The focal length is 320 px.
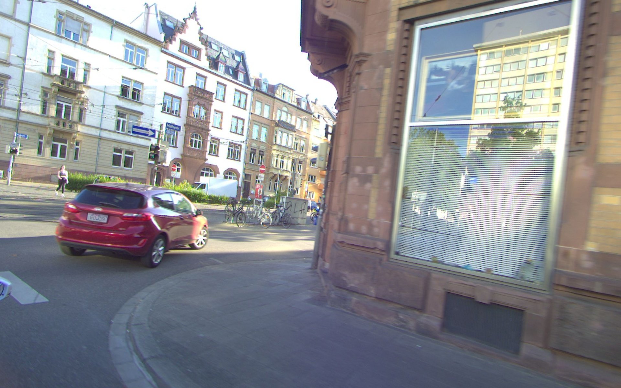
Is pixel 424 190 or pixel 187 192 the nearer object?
pixel 424 190

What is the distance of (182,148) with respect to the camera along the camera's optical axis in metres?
41.8

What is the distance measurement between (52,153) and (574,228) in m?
46.5

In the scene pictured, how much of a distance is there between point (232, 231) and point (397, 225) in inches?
404

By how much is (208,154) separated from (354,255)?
143ft

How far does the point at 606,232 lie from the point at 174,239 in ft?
22.4

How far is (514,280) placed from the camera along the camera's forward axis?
11.6 ft

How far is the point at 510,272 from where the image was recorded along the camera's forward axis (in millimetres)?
3734

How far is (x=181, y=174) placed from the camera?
42.1 meters

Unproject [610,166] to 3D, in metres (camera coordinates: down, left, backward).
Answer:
(-0.34, -2.88, -3.08)

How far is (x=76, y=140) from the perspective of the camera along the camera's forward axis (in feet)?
109

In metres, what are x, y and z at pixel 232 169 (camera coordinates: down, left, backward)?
(-4.82, 11.90, -47.91)

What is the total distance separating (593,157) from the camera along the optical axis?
3.14m

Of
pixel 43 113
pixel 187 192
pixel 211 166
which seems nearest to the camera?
pixel 187 192

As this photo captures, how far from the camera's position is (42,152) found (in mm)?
31334

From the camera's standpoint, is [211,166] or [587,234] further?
[211,166]

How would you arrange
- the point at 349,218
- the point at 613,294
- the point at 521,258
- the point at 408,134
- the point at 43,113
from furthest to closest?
the point at 43,113
the point at 349,218
the point at 408,134
the point at 521,258
the point at 613,294

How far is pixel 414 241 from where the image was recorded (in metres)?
4.62

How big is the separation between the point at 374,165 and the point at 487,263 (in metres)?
1.81

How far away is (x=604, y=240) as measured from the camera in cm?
307

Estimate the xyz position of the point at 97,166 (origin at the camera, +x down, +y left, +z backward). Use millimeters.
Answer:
(-3794, 23504, -34928)

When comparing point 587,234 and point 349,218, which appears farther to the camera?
point 349,218

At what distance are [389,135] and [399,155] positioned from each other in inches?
11.9
